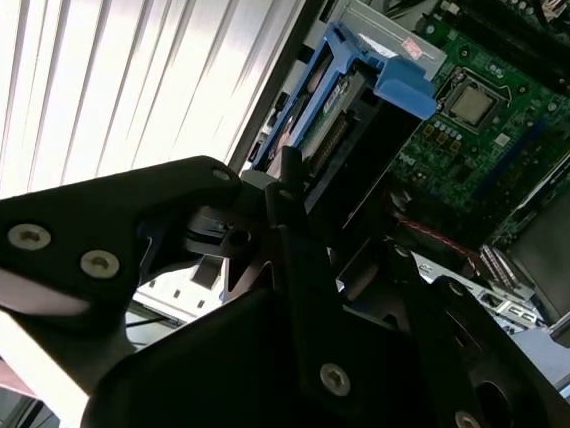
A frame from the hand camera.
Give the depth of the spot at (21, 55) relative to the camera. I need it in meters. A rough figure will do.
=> 0.45 m
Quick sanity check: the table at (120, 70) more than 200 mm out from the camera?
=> Yes
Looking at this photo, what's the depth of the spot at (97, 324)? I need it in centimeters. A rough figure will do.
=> 7 cm
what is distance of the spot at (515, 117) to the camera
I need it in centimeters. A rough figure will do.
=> 42 cm
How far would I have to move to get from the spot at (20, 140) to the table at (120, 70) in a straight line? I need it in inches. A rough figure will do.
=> 7 in
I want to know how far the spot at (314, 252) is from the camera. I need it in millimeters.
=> 95 mm
